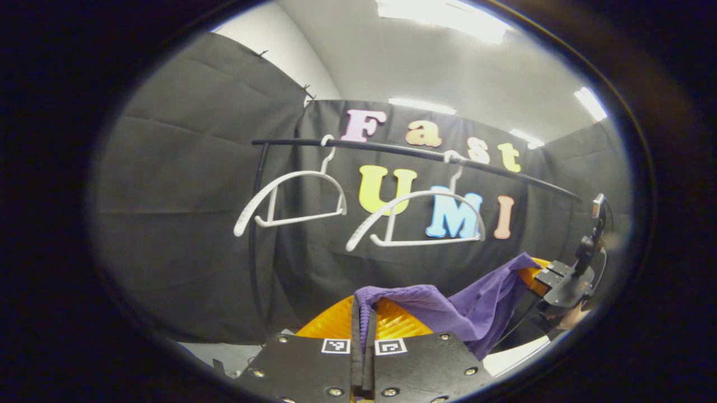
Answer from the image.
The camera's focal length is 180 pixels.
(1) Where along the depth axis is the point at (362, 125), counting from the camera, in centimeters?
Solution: 117.0 centimeters
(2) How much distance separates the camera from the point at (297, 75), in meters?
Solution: 1.258 meters
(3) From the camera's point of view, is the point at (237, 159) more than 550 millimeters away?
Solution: yes
